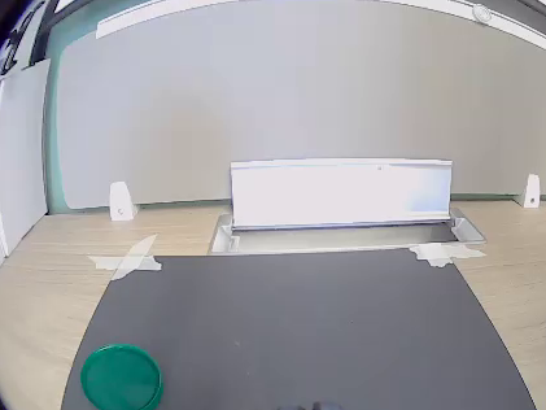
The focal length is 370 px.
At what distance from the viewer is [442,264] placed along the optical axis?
36.9 cm

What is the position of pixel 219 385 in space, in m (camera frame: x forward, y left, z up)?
(0.239, 0.044, -0.133)

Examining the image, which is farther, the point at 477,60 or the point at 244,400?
the point at 477,60

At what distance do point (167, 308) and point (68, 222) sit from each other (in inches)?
14.04

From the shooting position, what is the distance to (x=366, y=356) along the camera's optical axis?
259mm

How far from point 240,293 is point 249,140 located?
0.222 m

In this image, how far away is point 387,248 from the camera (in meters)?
0.409

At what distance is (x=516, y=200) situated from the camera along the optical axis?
1.665 ft

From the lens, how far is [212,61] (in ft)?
1.458

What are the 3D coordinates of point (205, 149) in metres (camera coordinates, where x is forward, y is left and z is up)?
(0.497, 0.095, 0.077)

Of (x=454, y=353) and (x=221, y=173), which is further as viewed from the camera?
(x=221, y=173)

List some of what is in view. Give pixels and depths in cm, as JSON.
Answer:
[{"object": "lid", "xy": [121, 380], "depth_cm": 23.1}]

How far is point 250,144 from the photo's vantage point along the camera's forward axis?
49.2 cm

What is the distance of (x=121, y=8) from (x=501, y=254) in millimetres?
676

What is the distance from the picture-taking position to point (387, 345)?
0.267 metres

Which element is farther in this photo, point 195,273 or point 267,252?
point 267,252

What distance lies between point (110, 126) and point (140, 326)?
0.323 m

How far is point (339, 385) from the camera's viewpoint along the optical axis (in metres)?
0.234
